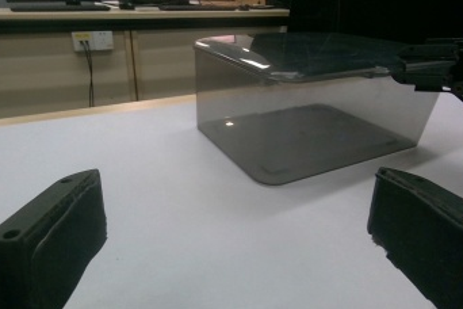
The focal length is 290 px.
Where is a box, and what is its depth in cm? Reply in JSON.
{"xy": [307, 111], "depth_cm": 23.3}
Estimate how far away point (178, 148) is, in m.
0.321
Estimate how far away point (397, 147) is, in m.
0.313
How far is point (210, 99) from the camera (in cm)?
31.3
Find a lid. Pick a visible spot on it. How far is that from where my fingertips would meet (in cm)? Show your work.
Where the fingertips would meet: at (234, 179), depth ~ 11.2 cm
Lid: at (287, 57), depth ~ 25.0 cm
Forward = object depth - fingertip depth = 25.0 - 11.2 = 13.8 cm
Right of the fingertips ~ 5.9 cm
Down from the fingertips ~ -9.6 cm
Straight-line distance = sqrt(forward**2 + right**2 + down**2) = sqrt(13.8**2 + 5.9**2 + (-9.6)**2) = 17.8 cm
